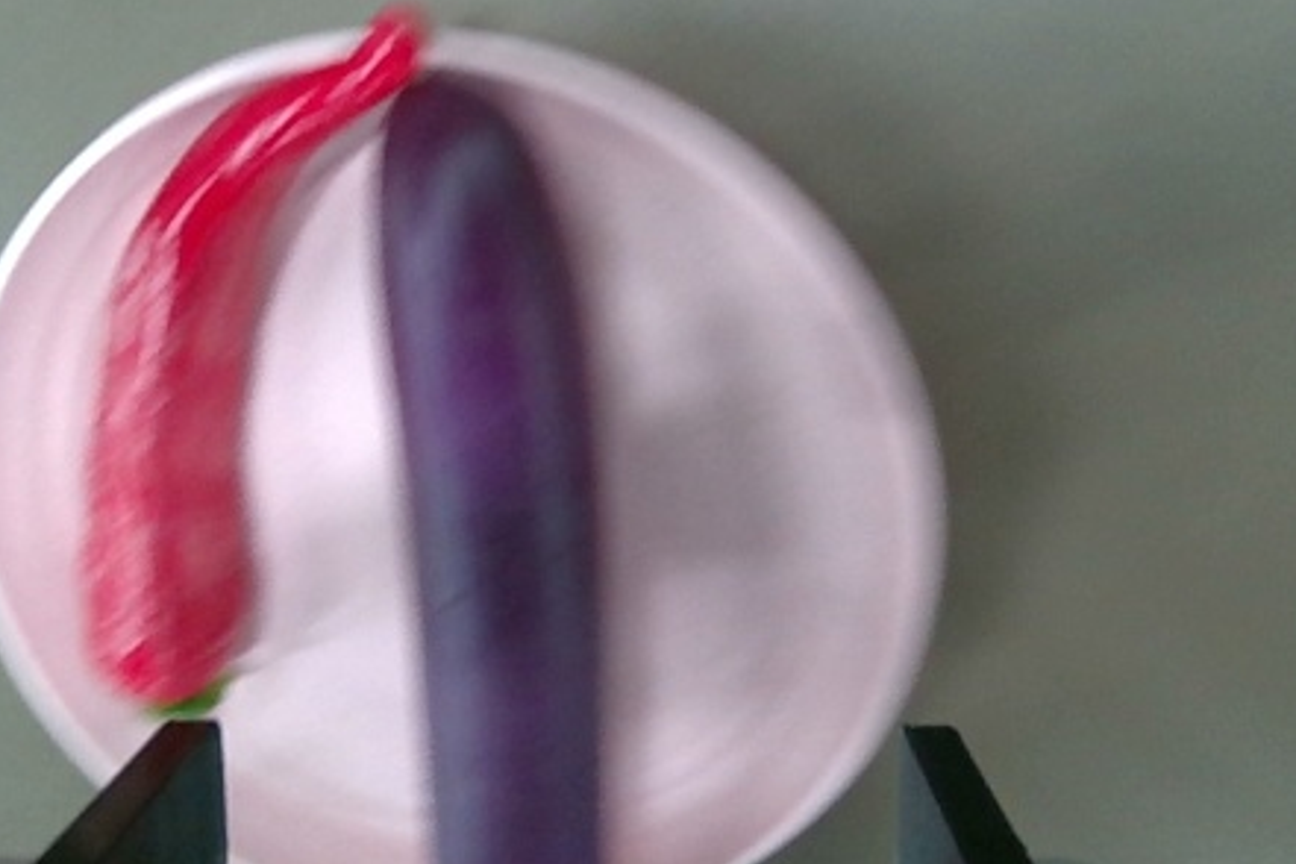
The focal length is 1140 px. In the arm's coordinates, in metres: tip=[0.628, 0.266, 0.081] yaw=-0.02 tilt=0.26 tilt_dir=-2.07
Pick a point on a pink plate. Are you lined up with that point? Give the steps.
Pink plate: pixel (747, 483)
Spot straight below the gripper: (637, 485)
Error right in the picture ≈ 0.023 m
Error up in the picture ≈ 0.001 m
Picture right, in the arm's axes = (cos(yaw), sin(yaw)) = (cos(-0.02), sin(-0.02)) = (1.000, -0.020)
Picture up, in the arm's axes = (-sin(yaw), cos(yaw)) = (0.020, 1.000)
Move = error right × picture right + error up × picture up = 0.023 × (1.000, -0.020) + 0.001 × (0.020, 1.000) = (0.023, 0.001) m
Goal = tip + move = (0.628, 0.266) + (0.023, 0.001) = (0.651, 0.267) m
Length of the move = √(0.023² + 0.001²) = 0.023 m
Lined up (within 0.02 m)? 0.023 ≥ 0.02, so no
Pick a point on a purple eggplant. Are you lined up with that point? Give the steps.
Purple eggplant: pixel (486, 483)
Spot straight below the gripper: (637, 485)
Error right in the picture ≈ -0.024 m
Error up in the picture ≈ 0.016 m
Picture right, in the arm's axes = (cos(yaw), sin(yaw)) = (cos(-0.02), sin(-0.02)) = (1.000, -0.020)
Picture up, in the arm's axes = (-sin(yaw), cos(yaw)) = (0.020, 1.000)
Move = error right × picture right + error up × picture up = -0.024 × (1.000, -0.020) + 0.016 × (0.020, 1.000) = (-0.024, 0.016) m
Goal = tip + move = (0.628, 0.266) + (-0.024, 0.016) = (0.604, 0.282) m
Length of the move = √((-0.024)² + 0.016²) = 0.029 m
Lined up (within 0.02 m)? 0.029 ≥ 0.02, so no
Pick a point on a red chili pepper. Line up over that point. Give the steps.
Red chili pepper: pixel (177, 454)
Spot straight below the gripper: (637, 485)
Error right in the picture ≈ -0.091 m
Error up in the picture ≈ 0.013 m
Picture right, in the arm's axes = (cos(yaw), sin(yaw)) = (cos(-0.02), sin(-0.02)) = (1.000, -0.020)
Picture up, in the arm's axes = (-sin(yaw), cos(yaw)) = (0.020, 1.000)
Move = error right × picture right + error up × picture up = -0.091 × (1.000, -0.020) + 0.013 × (0.020, 1.000) = (-0.091, 0.015) m
Goal = tip + move = (0.628, 0.266) + (-0.091, 0.015) = (0.537, 0.281) m
Length of the move = √((-0.091)² + 0.015²) = 0.092 m
Lined up before moving (within 0.02 m)? 0.092 ≥ 0.02, so no
